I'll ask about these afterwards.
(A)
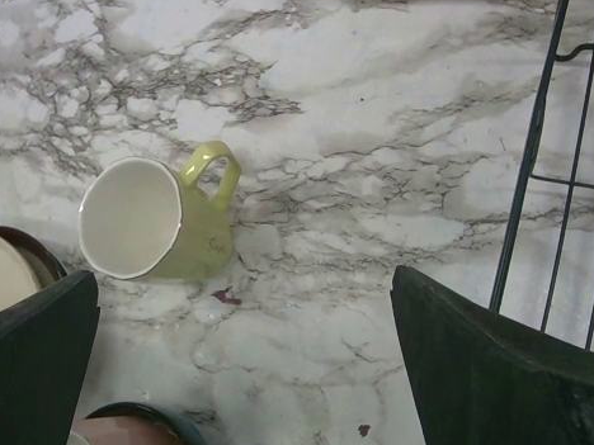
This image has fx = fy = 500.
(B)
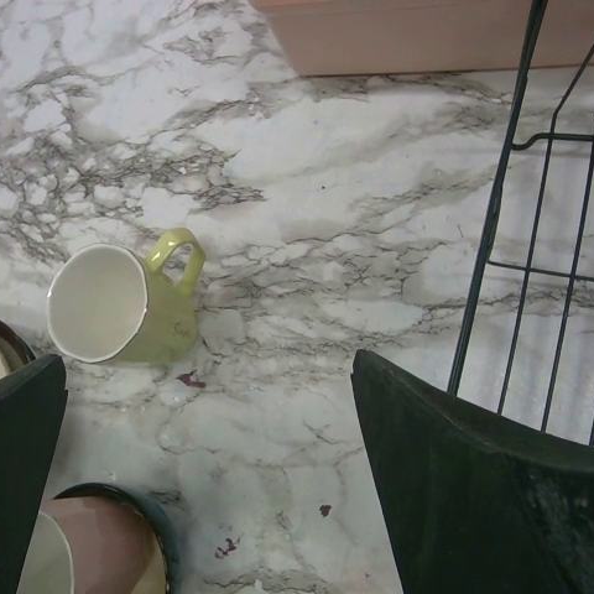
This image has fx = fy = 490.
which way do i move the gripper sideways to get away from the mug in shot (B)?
Right.
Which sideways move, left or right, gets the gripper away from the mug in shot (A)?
Right.
